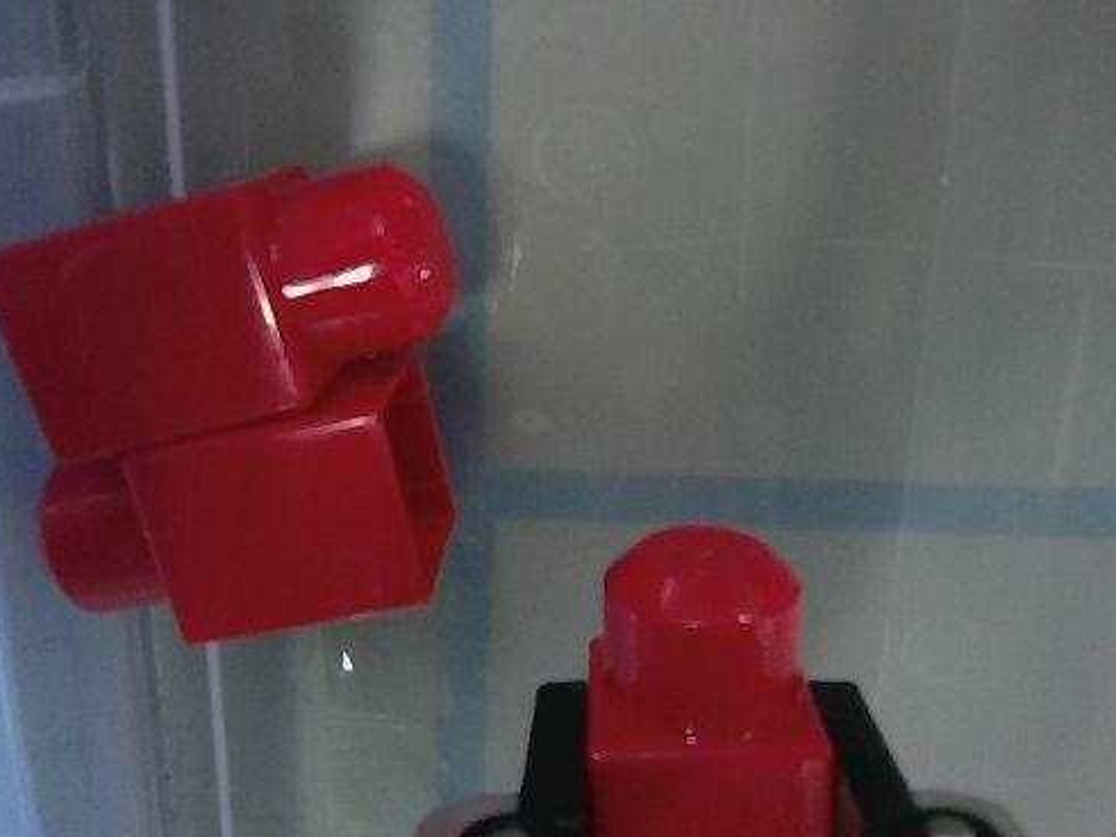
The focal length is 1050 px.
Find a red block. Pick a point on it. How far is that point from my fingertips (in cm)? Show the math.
Where the fingertips would meet: at (696, 746), depth ≈ 16.0 cm
Red block: at (712, 774), depth ≈ 13.3 cm
Ahead = object depth - fingertip depth = 13.3 - 16.0 = -2.7 cm
Right of the fingertips ≈ 0.0 cm
Down from the fingertips ≈ -0.6 cm
Distance = √(ahead² + right² + down²) = √((-2.7)² + 0.0² + (-0.6)²) = 2.8 cm
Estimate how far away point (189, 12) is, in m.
0.17
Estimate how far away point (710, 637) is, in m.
0.14
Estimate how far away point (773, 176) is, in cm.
17.6
